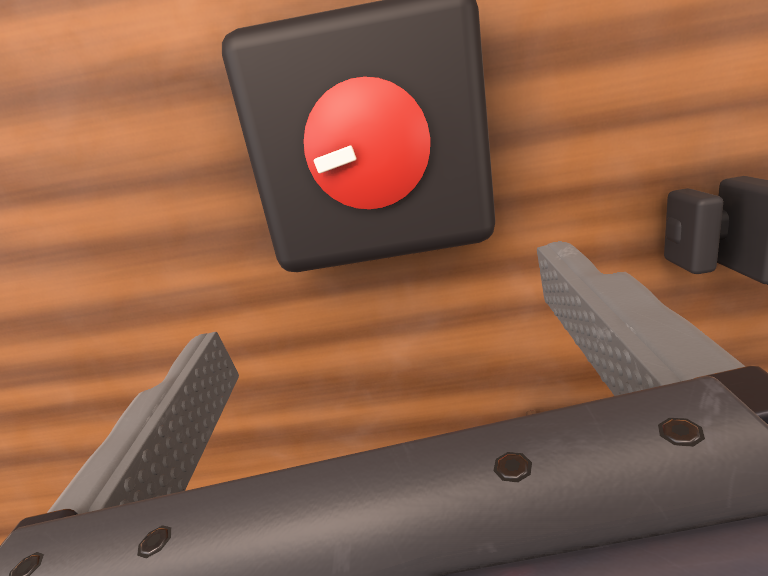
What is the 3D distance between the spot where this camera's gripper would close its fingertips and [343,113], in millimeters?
132

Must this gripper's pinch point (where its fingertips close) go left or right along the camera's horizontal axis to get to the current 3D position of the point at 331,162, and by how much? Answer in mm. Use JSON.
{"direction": "left", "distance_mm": 26}

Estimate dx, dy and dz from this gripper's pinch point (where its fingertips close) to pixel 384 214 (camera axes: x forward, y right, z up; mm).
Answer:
(112, 2, 53)

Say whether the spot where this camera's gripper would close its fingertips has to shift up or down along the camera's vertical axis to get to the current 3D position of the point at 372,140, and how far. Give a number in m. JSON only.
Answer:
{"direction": "up", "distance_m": 0.088}

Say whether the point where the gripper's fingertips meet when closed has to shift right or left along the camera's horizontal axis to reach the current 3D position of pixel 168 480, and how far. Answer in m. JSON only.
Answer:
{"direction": "left", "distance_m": 0.052}

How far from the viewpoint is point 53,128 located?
0.973 ft

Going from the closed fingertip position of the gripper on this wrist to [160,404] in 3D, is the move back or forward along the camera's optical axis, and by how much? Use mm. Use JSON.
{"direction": "back", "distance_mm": 33}

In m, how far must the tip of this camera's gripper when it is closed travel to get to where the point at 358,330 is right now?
0.198

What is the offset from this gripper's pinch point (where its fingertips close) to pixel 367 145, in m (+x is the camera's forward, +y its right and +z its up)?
(0.087, -0.007, 0.086)

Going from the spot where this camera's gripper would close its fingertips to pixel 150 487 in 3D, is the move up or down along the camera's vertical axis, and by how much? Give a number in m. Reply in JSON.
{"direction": "down", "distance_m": 0.038}

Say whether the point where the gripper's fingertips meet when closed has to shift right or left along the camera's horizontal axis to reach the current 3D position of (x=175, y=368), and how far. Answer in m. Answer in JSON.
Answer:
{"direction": "left", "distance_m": 0.062}

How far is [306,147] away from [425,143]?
6.6cm

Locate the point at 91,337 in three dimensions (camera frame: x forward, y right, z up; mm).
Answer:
(353, -228, -39)

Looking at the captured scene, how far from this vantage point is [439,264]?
1.090ft

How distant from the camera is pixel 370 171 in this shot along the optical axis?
24.8cm

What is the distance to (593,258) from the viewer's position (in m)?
0.331

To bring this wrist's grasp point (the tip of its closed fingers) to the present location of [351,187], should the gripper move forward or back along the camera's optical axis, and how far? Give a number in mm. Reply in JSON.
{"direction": "forward", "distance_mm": 98}

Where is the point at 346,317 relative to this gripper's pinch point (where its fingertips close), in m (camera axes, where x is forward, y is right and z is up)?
(0.192, -0.027, -0.013)

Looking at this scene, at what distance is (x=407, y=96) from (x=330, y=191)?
2.59 inches

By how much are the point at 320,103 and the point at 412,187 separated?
2.63 inches
